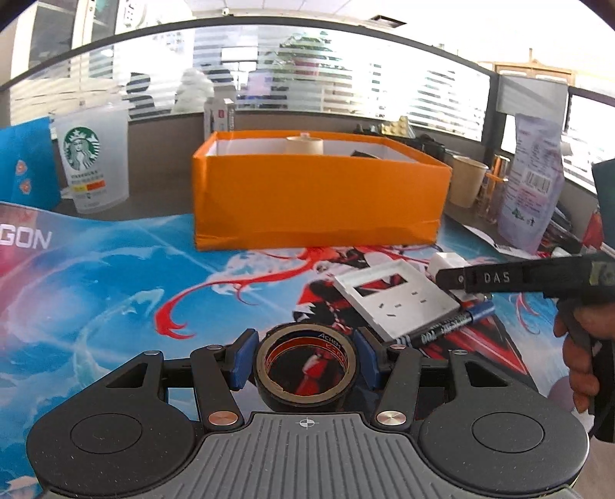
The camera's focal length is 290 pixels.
Operator: How far back from the lens is point (120, 234)?
Robot: 12 in.
Operator: How far back from the lens is point (388, 125)?
Robot: 23 in.
Operator: How far back from the lens is point (114, 229)?
Robot: 13 in.
Operator: How far back from the lens is point (85, 207)?
Robot: 14 in.
